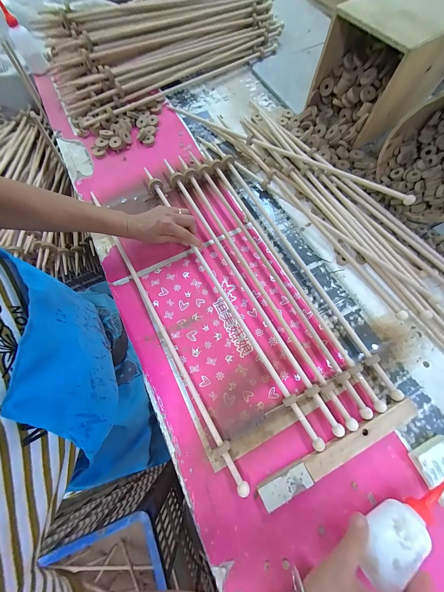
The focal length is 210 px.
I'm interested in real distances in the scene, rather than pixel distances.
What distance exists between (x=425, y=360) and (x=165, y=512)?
783 mm

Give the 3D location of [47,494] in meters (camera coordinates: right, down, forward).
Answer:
(-0.150, 0.170, 0.181)

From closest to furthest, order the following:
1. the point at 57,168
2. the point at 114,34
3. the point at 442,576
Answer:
1. the point at 442,576
2. the point at 114,34
3. the point at 57,168

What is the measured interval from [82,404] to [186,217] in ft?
1.19

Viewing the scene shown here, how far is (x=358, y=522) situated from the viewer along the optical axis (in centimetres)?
26.8

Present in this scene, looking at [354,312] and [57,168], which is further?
[57,168]

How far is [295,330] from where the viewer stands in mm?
422

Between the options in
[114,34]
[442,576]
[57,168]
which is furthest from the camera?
[57,168]

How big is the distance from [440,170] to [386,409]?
489 mm

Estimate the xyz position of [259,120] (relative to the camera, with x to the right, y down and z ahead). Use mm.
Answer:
(109, -503, 606)

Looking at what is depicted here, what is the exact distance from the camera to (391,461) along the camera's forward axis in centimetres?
34.1

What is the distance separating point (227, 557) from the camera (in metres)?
0.31

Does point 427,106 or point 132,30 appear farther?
point 132,30

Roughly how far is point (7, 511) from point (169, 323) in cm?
29.5

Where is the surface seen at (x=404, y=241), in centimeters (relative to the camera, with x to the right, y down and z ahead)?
(41.2, -12.3, 47.6)

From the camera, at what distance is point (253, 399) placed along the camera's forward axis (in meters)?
0.38

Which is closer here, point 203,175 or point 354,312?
point 354,312

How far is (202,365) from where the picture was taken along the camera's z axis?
40.1 centimetres

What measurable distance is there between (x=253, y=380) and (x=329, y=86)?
0.75 m

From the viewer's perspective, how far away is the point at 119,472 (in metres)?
0.37

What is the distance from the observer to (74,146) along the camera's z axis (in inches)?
24.14

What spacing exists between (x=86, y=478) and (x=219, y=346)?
290 mm

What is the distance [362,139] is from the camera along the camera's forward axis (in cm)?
54.7
